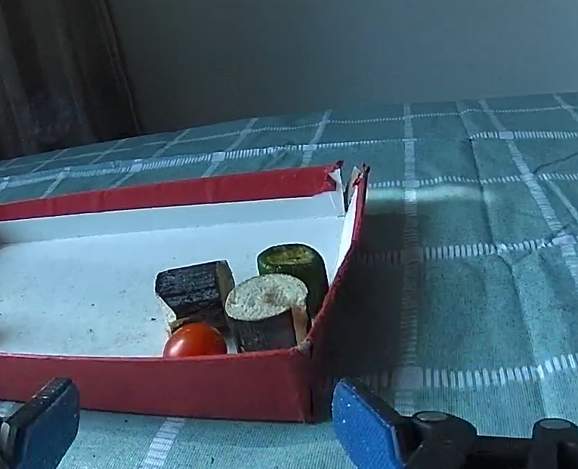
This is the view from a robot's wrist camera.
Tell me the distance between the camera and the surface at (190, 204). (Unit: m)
0.384
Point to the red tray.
(137, 392)
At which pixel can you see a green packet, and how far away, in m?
not in view
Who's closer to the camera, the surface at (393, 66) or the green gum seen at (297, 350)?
not in view
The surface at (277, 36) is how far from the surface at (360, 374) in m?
1.097
